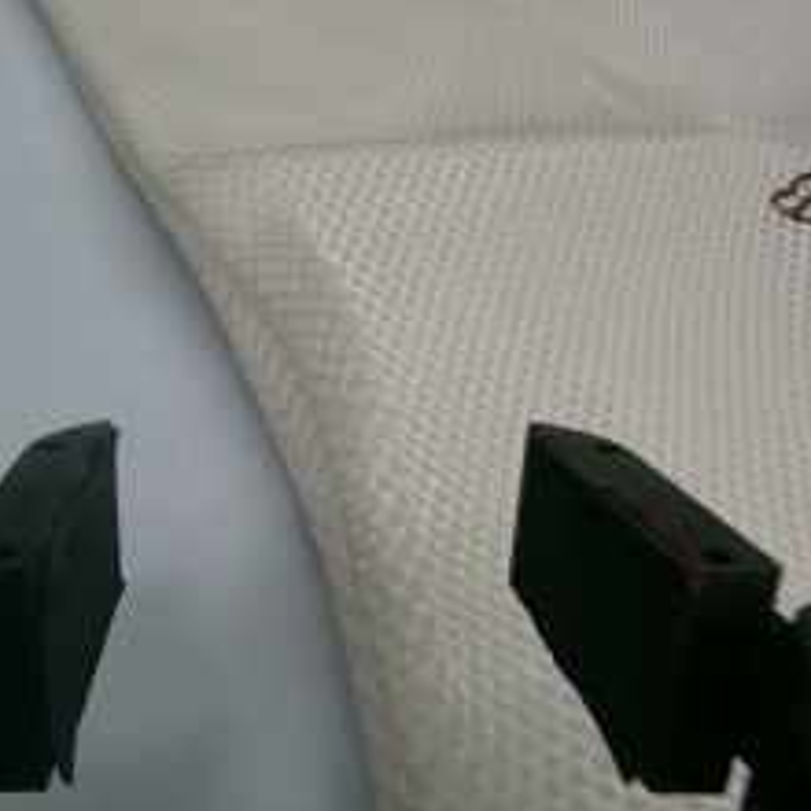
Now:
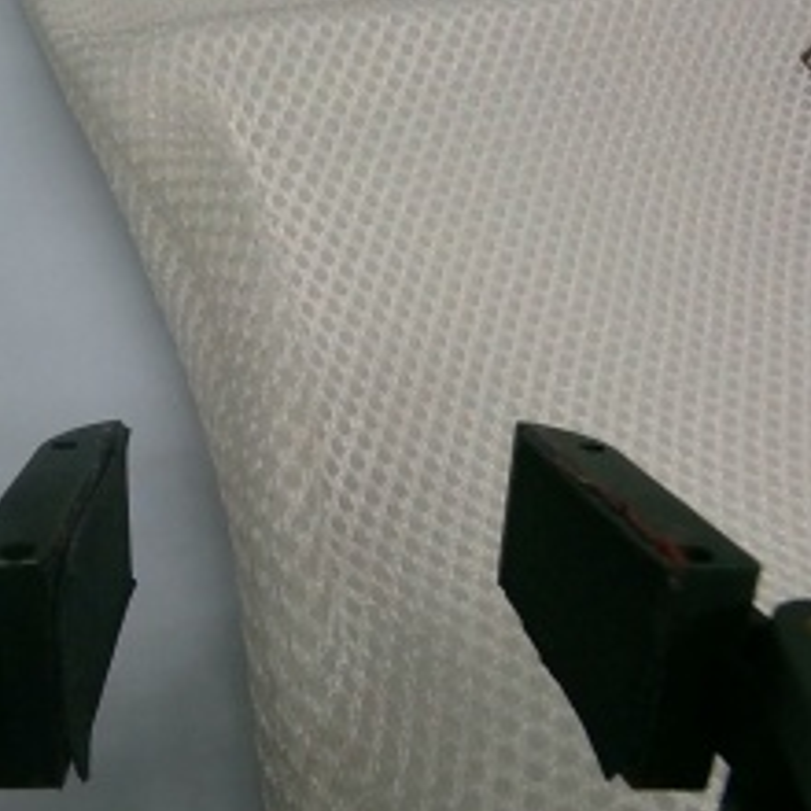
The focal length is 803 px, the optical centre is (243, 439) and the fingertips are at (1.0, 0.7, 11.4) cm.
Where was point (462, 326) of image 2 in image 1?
[513, 405]
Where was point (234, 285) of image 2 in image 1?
[326, 358]
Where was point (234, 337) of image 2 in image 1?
[328, 401]
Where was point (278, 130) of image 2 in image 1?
[348, 238]
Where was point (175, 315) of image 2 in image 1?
[265, 387]
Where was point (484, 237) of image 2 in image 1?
[525, 333]
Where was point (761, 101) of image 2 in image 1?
[742, 232]
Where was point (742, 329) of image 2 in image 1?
[751, 416]
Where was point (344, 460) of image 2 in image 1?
[424, 513]
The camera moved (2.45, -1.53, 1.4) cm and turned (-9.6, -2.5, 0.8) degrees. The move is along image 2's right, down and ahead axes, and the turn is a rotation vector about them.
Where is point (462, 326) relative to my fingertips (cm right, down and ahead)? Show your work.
Match in image 1: (513, 405)
Lens distortion: small
With the camera's turn undone = (513, 405) rotated by (9.6, 2.5, -0.8) degrees = (558, 262)
Parallax in x = 558 - 462 = 96 px
Pixels from centre = 558 - 243 = 315 px
Depth = (focal length * move right - pixels from centre * move ahead) / parallax = (803 * 2.45 - 315 * 1.4) / 96 = (1967.35 - 441) / 96 = 1526.35 / 96 = 15.9 cm
Right of the camera = (x - centre x) * depth / focal length = (462 - 243) * 15.9 / 803 = 4.3 cm
Down from the camera = (y - centre y) * depth / focal length = (326 - 439) * 15.9 / 803 = -2.2 cm
Offset = (right, down, depth) - fingertips = (4.3, -2.2, 15.9) - (1.0, 0.7, 11.4) = (3.3, -2.9, 4.5) cm
Between the fingers? no
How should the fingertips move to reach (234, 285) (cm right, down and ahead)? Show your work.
Match in image 1: (326, 358)
Lens distortion: small
With the camera's turn undone = (326, 358) rotated by (9.6, 2.5, -0.8) degrees = (363, 216)
Parallax in x = 363 - 234 = 129 px
Pixels from centre = 363 - 243 = 120 px
Depth = (focal length * move right - pixels from centre * move ahead) / parallax = (803 * 2.45 - 120 * 1.4) / 129 = (1967.35 - 168) / 129 = 1799.35 / 129 = 13.9 cm
Right of the camera = (x - centre x) * depth / focal length = (234 - 243) * 13.9 / 803 = -0.2 cm
Down from the camera = (y - centre y) * depth / focal length = (285 - 439) * 13.9 / 803 = -2.7 cm
Offset = (right, down, depth) - fingertips = (-0.2, -2.7, 13.9) - (1.0, 0.7, 11.4) = (-1.2, -3.4, 2.5) cm
Between the fingers? no
